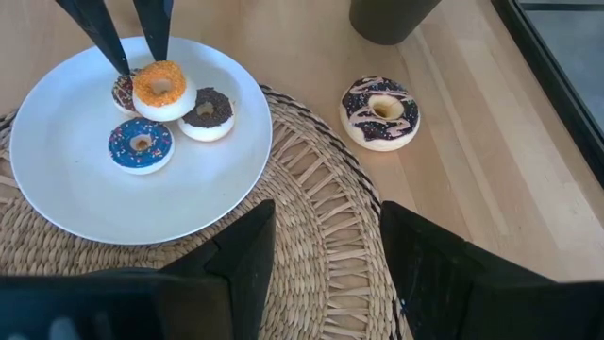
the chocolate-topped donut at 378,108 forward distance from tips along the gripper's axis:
8.5 inches.
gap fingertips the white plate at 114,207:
8.0 inches.
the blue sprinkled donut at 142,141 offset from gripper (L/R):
Left: 5.5 inches.
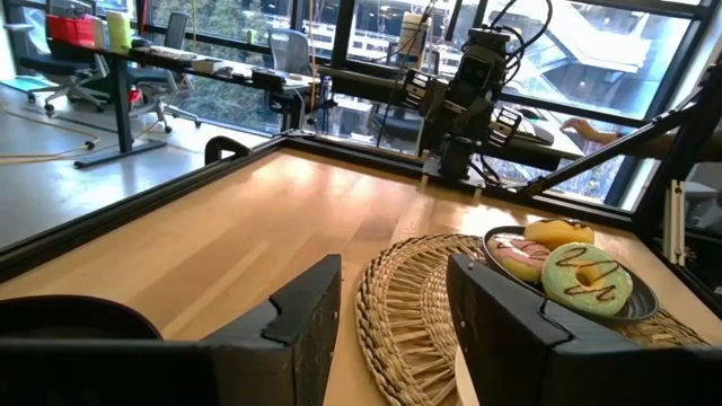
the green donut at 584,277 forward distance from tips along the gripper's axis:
9.4 inches.
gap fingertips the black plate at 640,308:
16.2 inches.
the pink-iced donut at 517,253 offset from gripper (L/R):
Right: 6.6 inches.
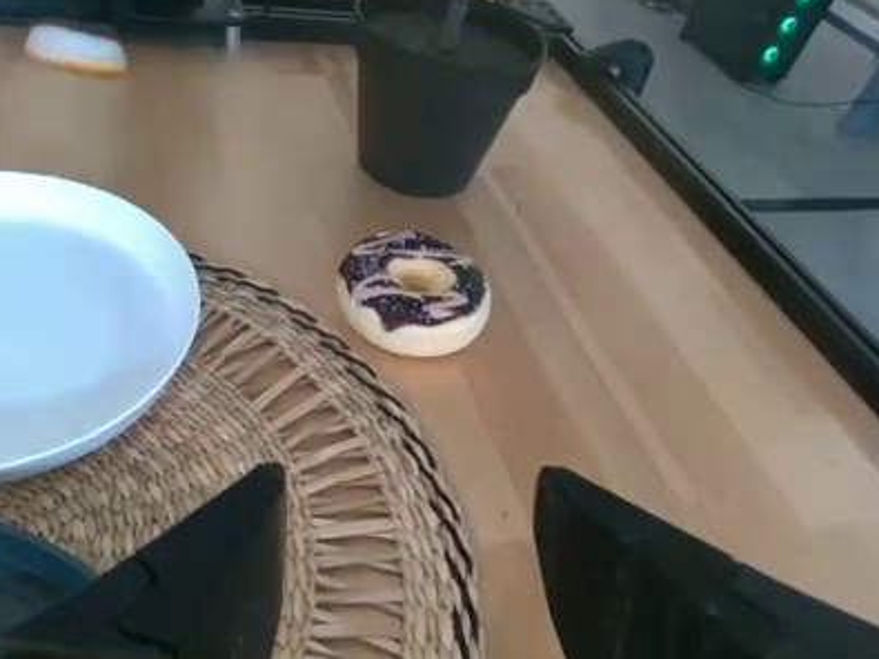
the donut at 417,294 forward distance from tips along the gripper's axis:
10.7 inches.
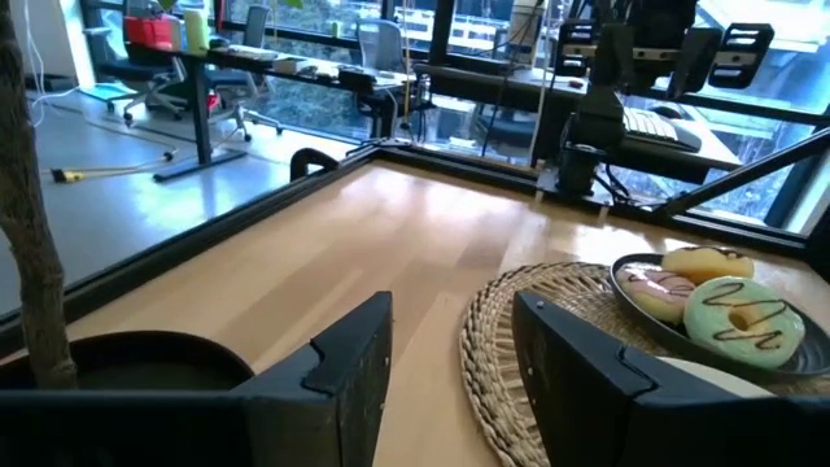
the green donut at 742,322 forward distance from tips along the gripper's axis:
8.7 inches.
